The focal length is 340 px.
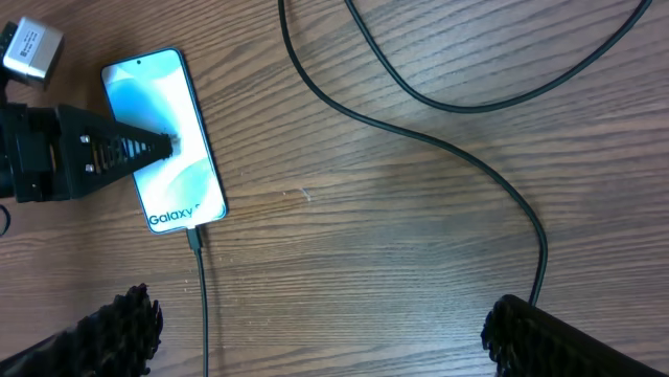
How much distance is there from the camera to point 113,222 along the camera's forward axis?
369 mm

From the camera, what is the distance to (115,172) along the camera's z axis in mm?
268

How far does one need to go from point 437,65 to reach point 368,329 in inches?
8.95

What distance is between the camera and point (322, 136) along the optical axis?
0.920ft

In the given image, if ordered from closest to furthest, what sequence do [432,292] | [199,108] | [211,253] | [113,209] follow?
[432,292], [199,108], [211,253], [113,209]

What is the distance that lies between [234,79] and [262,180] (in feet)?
0.299

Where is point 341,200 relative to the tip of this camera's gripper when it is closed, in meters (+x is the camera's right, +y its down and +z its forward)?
(0.009, -0.024, 0.192)

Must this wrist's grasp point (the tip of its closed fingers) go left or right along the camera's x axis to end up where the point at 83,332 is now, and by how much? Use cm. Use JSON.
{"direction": "left", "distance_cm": 5.1}

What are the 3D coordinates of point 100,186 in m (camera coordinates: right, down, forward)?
(-0.179, 0.000, 0.261)

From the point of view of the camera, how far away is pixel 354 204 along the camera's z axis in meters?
0.284

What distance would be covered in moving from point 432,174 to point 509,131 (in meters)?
0.061

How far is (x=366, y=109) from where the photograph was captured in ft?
0.872

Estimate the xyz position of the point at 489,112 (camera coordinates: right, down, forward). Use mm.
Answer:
(113, -53, 241)

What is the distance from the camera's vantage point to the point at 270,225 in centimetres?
31.1

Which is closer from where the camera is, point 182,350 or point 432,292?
point 432,292

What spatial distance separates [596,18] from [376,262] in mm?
227

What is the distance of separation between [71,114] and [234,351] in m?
0.265

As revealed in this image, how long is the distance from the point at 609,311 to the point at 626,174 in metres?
0.101

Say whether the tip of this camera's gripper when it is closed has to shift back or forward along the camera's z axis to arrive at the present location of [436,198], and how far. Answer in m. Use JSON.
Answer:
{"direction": "forward", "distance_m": 0.169}

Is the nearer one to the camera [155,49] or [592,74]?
[592,74]

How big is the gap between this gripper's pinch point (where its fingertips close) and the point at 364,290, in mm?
212

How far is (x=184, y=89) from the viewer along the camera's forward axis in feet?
0.982

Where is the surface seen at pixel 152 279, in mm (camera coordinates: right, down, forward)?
(-196, 100, 368)

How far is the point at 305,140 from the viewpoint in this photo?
28.5 cm

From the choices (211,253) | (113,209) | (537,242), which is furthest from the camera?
(113,209)

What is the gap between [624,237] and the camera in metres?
0.232

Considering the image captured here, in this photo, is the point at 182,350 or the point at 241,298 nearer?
the point at 241,298
